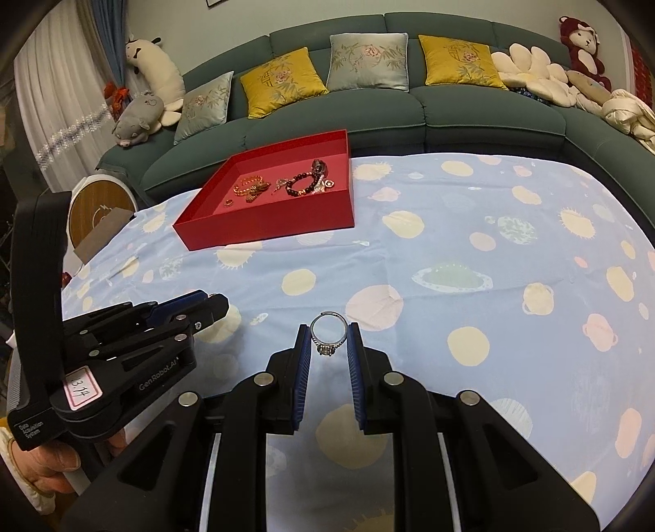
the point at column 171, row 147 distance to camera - 1.231 m
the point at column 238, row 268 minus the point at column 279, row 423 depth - 0.213 m
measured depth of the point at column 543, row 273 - 0.180 m
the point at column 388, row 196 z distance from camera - 0.313 m
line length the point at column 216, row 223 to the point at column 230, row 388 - 0.199 m
